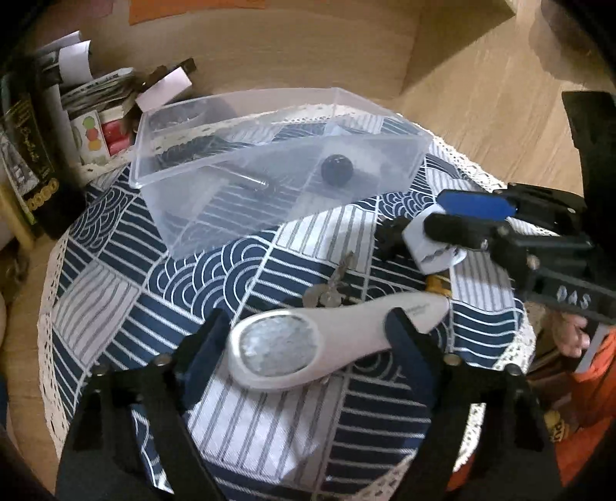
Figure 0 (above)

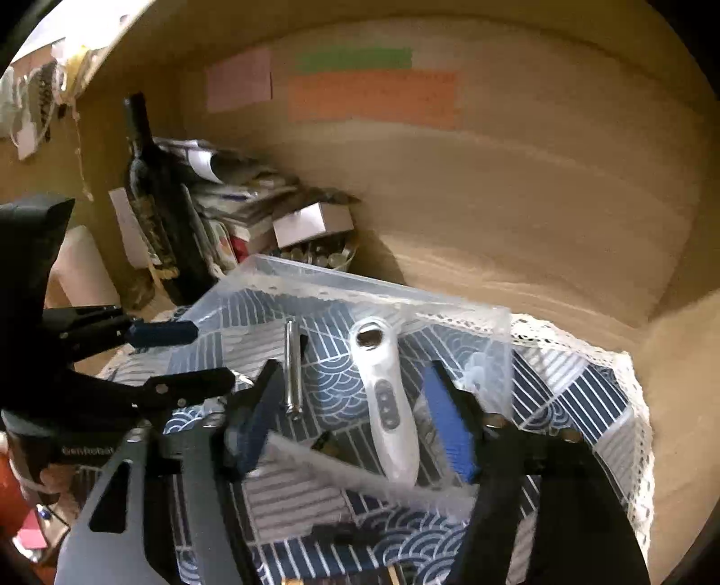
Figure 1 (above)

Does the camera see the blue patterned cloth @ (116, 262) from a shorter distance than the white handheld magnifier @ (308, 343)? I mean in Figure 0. no
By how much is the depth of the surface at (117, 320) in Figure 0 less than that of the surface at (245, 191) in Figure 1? 0.167m
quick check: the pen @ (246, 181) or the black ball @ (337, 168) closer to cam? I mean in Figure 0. the pen
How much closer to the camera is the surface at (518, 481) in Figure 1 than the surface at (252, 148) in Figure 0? 0.074m
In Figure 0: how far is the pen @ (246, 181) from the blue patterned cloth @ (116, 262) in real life 0.127m
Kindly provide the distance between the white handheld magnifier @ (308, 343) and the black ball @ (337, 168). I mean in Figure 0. 0.127m
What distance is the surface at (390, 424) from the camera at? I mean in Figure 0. 0.101m
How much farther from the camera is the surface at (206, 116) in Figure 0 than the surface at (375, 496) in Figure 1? 0.065m
